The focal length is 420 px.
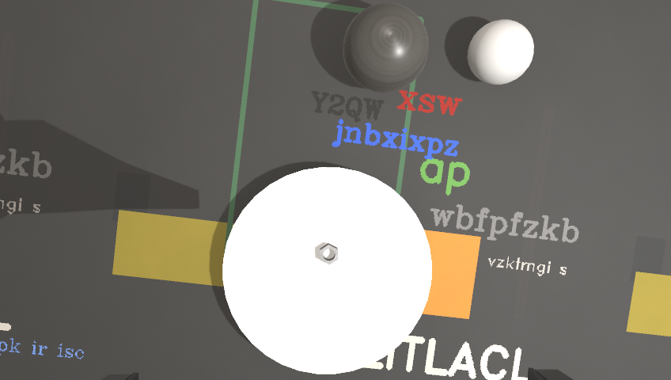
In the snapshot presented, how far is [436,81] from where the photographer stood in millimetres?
312

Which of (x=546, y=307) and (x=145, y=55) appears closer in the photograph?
(x=145, y=55)

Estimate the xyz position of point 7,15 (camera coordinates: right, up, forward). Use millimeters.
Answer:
(-230, 122, 296)

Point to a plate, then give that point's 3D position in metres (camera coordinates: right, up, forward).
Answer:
[316, 294], at (-0.014, -0.077, 0.312)

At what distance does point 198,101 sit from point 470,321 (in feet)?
0.857

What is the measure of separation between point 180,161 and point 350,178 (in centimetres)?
12.4

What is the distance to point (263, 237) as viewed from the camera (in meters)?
0.302

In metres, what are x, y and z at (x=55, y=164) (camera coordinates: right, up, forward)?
(-0.201, 0.018, 0.303)

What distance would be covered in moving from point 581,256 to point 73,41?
1.332ft

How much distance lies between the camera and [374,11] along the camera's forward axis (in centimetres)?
25.9

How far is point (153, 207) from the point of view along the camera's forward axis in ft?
1.008

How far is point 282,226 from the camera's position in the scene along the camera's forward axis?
306mm

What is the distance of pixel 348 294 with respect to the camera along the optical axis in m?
0.313

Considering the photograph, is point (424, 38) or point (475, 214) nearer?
point (424, 38)

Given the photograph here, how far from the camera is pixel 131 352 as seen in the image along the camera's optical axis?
1.024 ft

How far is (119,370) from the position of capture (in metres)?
0.313

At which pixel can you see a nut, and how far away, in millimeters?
(333, 258), 306 millimeters

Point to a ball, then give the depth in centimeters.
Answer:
(500, 51), 27.2 centimeters

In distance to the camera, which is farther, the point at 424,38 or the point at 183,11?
the point at 183,11

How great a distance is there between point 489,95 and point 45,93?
0.321m
